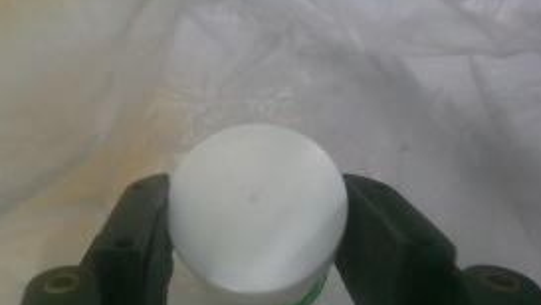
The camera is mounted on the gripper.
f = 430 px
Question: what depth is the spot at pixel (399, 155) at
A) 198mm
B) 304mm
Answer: A)

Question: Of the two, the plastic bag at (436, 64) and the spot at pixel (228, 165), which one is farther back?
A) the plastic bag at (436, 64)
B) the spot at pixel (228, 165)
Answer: A)

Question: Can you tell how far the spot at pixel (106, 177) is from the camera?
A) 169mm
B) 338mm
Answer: A)

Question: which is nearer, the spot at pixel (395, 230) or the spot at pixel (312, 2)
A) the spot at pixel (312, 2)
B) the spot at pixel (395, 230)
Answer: B)

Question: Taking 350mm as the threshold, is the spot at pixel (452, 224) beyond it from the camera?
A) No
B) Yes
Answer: A)

